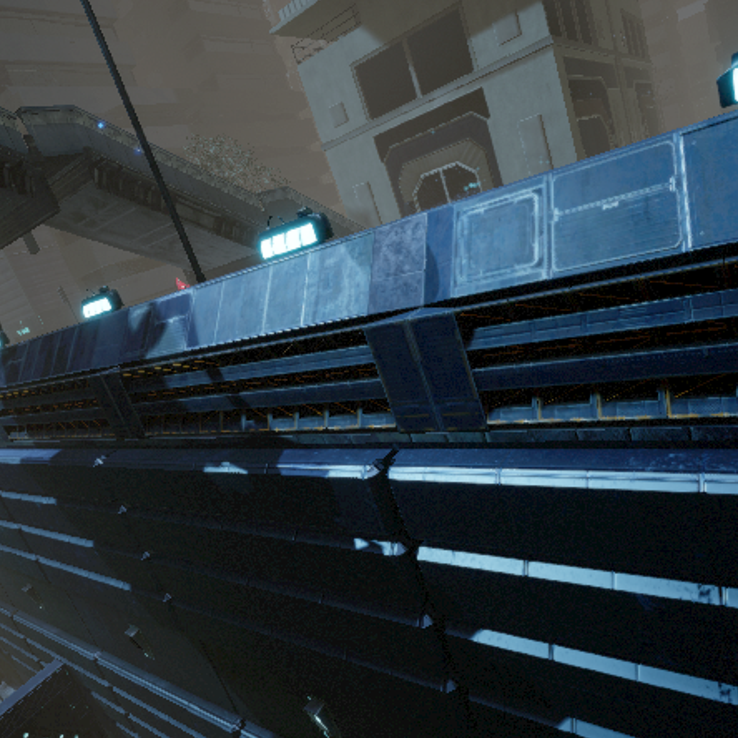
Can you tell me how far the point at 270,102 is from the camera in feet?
151

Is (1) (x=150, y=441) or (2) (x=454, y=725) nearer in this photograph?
(2) (x=454, y=725)

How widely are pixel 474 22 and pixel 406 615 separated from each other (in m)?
22.5

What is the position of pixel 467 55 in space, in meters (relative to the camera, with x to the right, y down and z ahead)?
(4.14, -13.05, 21.56)

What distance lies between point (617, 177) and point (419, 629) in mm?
4913

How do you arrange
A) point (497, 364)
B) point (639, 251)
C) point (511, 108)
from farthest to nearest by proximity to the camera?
1. point (511, 108)
2. point (497, 364)
3. point (639, 251)

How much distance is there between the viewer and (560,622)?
4.67m

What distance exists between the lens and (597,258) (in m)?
3.79

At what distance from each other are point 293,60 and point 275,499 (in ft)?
244

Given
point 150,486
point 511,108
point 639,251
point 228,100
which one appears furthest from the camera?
point 228,100

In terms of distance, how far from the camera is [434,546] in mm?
5391

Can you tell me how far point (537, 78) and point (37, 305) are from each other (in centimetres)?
3154

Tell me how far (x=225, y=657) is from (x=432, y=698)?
5.12m

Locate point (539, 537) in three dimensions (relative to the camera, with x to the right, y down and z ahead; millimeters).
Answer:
(1433, 1404, 4424)

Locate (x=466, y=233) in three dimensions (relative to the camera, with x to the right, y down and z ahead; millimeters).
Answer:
(867, -1201, 4625)

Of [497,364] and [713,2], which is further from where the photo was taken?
[713,2]

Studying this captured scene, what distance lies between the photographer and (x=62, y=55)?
3360 cm

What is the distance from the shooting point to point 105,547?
34.8 ft

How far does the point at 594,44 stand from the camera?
25.2 m

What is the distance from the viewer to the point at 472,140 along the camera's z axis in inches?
895

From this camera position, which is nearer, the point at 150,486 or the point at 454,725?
the point at 454,725

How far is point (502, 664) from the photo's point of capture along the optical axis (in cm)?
534

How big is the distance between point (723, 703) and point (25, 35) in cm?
4275
